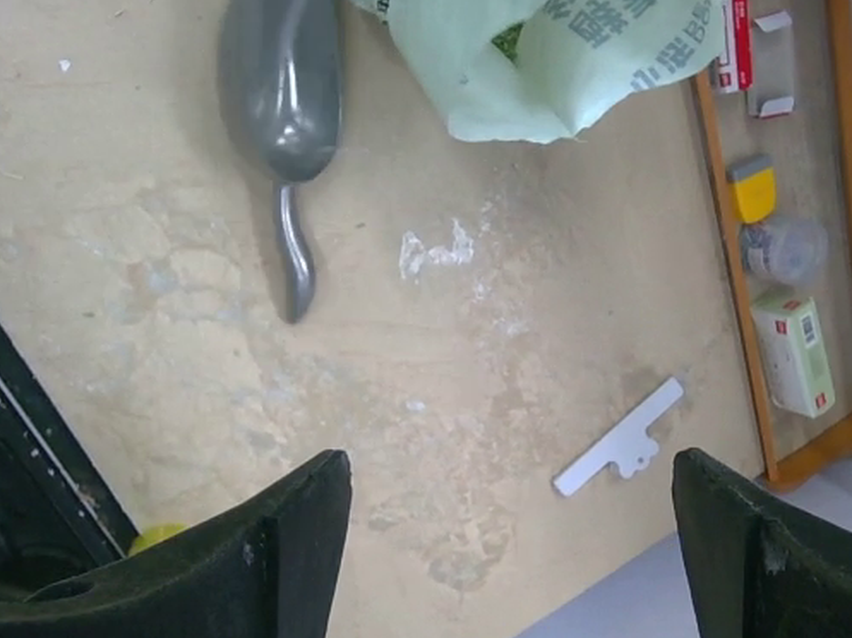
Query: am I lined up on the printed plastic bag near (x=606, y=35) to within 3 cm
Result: No
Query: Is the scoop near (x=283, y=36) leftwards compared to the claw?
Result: Yes
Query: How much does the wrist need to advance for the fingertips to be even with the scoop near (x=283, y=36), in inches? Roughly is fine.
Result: 13 in ahead.
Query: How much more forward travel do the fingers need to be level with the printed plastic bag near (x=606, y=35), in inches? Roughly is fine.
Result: Looks like 10 in.
